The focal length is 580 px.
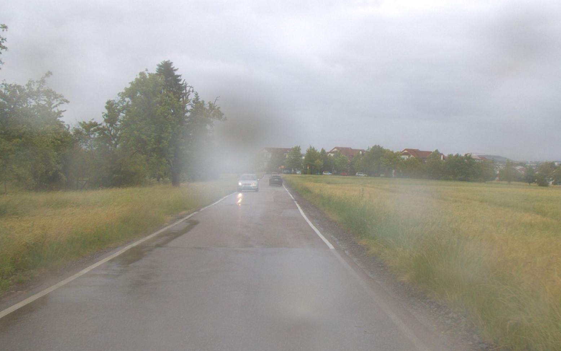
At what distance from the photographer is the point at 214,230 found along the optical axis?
16.4 m

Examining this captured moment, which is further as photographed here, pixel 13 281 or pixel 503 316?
pixel 13 281

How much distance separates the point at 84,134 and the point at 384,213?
45804 millimetres

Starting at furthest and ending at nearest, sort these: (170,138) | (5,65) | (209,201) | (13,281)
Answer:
(170,138)
(209,201)
(5,65)
(13,281)

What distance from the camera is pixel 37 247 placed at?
1006 cm

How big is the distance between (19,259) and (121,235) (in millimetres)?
4777

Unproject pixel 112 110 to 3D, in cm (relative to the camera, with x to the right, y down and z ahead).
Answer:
(-1549, -578, 5442)

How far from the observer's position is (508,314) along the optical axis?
5745 mm

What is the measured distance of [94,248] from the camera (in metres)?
11.9

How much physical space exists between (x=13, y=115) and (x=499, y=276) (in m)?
13.4

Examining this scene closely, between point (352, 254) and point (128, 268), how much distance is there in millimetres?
4439

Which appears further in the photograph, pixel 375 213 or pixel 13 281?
pixel 375 213

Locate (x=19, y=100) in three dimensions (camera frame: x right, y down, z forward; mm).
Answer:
(-6918, -1898, 15718)

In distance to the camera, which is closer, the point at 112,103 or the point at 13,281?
the point at 13,281

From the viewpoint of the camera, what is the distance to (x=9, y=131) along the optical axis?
15323mm

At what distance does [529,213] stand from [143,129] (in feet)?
103

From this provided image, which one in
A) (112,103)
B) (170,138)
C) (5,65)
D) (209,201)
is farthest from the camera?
(112,103)

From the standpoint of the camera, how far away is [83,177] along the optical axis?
204 feet

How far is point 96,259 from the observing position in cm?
1089

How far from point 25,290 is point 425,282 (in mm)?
5443

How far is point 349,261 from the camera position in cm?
1089

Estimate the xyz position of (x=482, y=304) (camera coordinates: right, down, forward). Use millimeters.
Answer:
(2250, 1372, 6403)

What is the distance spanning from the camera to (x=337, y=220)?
19026mm
